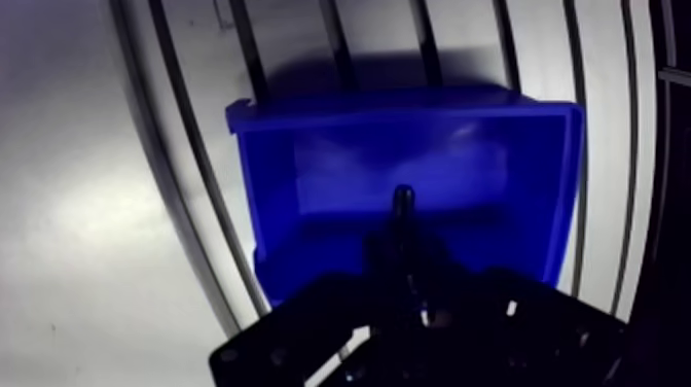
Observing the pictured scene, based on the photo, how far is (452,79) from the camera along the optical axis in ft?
0.712

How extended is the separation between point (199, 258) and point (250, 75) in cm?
13.1

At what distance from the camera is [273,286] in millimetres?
211

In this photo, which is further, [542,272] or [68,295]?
[68,295]

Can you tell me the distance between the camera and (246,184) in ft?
0.688

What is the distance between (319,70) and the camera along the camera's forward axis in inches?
8.60

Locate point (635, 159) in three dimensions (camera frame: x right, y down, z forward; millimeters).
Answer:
(229, -29, 230)

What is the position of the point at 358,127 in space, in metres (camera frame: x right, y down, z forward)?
(0.016, -0.041, 0.228)

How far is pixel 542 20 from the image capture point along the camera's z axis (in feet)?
0.650

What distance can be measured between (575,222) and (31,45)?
0.410 m

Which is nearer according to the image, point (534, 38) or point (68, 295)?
point (534, 38)

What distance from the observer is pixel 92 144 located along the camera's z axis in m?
0.226

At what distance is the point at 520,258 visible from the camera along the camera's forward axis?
0.207 meters

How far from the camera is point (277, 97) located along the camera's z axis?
0.225 m

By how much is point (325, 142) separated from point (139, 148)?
0.117 metres

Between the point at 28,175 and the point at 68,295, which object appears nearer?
the point at 28,175

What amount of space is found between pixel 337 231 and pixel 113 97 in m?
0.167

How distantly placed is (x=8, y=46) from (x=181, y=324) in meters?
0.252

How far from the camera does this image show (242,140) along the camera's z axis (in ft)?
0.652

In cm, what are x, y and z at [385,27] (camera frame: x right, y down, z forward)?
(3.1, -9.6, 20.7)

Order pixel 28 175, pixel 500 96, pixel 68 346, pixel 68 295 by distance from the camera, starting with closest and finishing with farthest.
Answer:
pixel 500 96 → pixel 28 175 → pixel 68 295 → pixel 68 346

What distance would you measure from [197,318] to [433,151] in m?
0.207

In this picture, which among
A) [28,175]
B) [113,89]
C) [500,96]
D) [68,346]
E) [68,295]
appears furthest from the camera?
[68,346]
